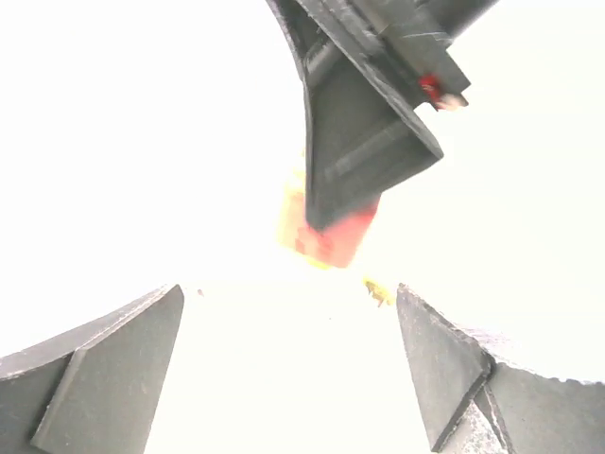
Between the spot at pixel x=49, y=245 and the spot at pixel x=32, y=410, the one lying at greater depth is the spot at pixel x=49, y=245.
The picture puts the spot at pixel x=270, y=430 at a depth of 11 inches.
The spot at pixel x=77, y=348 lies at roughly 3 inches from the camera.
